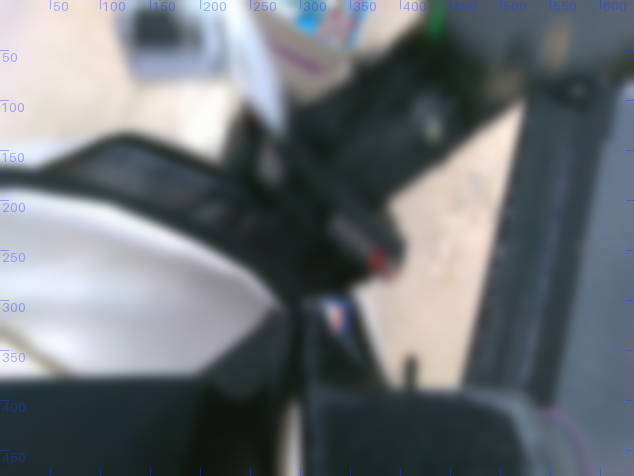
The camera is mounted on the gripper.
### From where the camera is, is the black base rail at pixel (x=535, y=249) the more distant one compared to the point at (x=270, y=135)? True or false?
true

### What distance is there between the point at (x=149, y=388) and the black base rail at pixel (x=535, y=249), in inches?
17.9 inches

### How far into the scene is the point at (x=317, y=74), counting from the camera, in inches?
13.0 inches

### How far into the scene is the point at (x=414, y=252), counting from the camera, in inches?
14.6 inches

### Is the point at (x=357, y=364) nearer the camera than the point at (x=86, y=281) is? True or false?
true

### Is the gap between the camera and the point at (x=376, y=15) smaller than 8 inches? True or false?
false

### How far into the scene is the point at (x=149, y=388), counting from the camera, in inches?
1.4 inches

